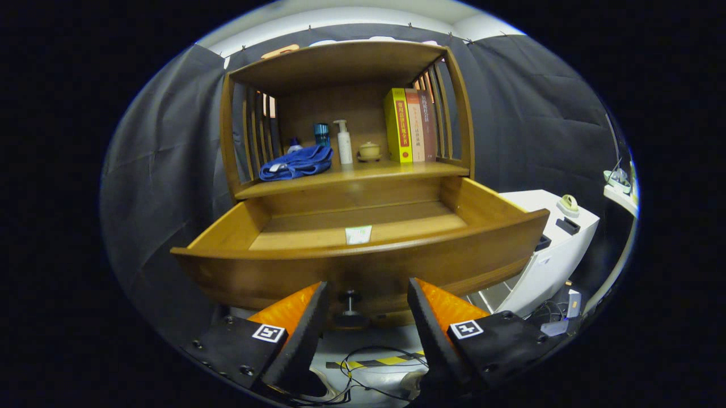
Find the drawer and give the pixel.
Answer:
(363, 258)

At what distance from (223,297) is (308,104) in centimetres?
79.7

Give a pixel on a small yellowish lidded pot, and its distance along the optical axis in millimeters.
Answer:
(369, 151), 624 millimeters

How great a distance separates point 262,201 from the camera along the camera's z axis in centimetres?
46.0

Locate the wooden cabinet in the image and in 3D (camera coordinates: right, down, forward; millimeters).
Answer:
(346, 73), at (-77, -549, 465)

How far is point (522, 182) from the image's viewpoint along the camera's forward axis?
1.004m

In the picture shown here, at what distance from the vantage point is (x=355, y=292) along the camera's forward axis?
0.530ft

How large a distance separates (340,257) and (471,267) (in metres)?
0.136

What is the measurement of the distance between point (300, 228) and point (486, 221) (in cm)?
40.4

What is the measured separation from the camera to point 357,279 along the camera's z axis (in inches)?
6.12

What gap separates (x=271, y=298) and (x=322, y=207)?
358 millimetres

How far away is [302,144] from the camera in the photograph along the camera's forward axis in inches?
27.40

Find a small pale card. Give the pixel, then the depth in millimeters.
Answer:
(359,233), 368 millimeters

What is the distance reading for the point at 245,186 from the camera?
0.406m

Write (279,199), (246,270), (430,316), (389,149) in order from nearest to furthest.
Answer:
(430,316) < (246,270) < (279,199) < (389,149)

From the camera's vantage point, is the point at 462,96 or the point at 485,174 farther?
the point at 485,174

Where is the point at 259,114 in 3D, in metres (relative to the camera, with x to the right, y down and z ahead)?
(-0.385, -0.392, 0.486)

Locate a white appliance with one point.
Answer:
(553,250)

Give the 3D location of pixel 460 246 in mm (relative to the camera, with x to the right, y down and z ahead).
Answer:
(84, 37, 153)

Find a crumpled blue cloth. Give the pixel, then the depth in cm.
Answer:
[296,164], 46.5 cm

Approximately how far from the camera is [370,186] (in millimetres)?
482

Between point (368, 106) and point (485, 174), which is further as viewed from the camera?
point (485, 174)

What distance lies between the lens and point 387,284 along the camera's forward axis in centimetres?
16.1
